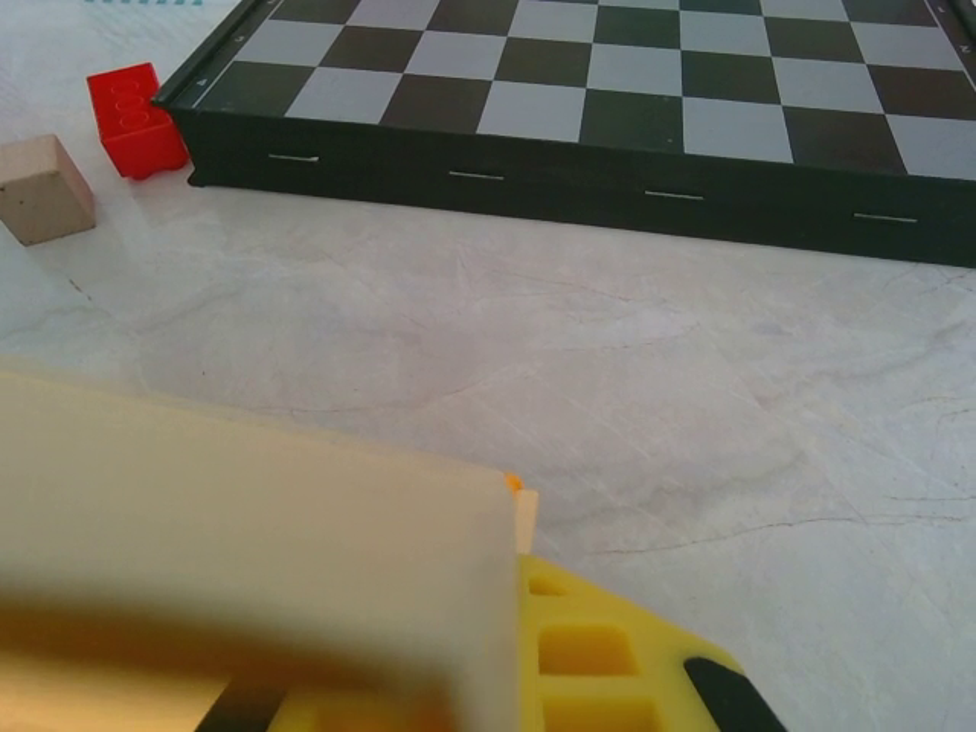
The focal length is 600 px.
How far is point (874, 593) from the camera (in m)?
0.167
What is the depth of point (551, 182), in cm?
24.3
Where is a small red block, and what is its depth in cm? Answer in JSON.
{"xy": [134, 119], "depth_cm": 27.7}
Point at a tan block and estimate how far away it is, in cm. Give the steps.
Position in the image: (46, 191)
Endpoints: (29, 139), (54, 238)
Size in pixels = sqrt((54 - 29)^2 + (238 - 139)^2) = 102 px
Actual size: about 4.1 cm
Depth = focal length * actual size / size in pixels = 600 * 4.1 / 102 = 24.1 cm
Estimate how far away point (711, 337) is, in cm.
22.3
